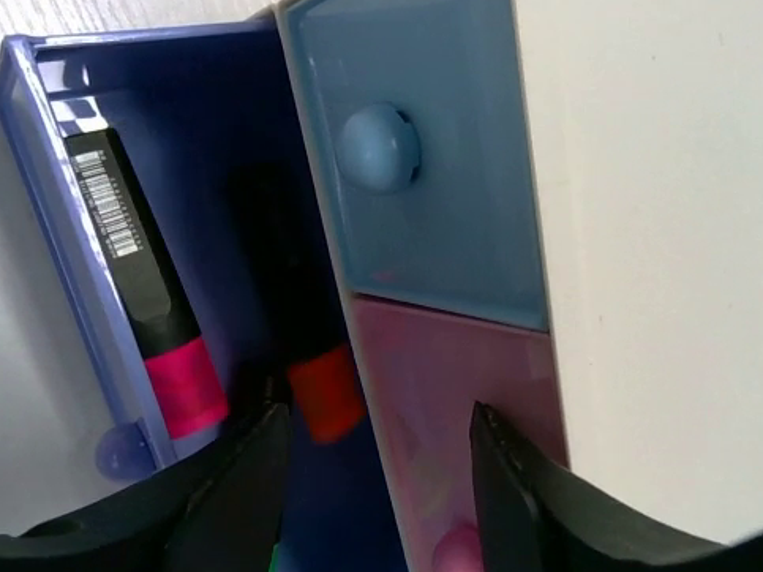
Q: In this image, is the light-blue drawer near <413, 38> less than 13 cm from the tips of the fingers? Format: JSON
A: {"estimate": true}
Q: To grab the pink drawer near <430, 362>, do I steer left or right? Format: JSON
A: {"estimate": "right"}
